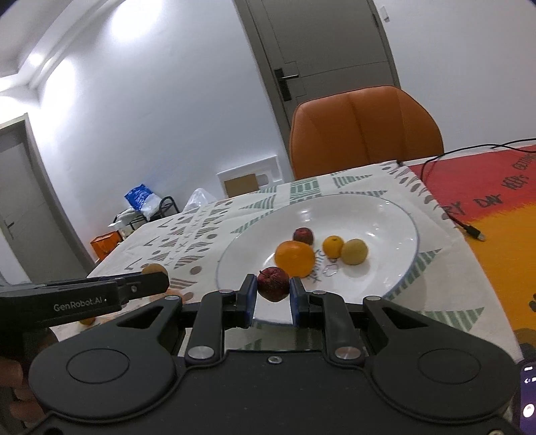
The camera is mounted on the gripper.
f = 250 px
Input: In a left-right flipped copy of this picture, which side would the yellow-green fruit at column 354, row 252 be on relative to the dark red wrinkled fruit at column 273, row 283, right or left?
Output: left
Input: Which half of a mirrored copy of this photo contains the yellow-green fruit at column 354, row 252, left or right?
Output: left
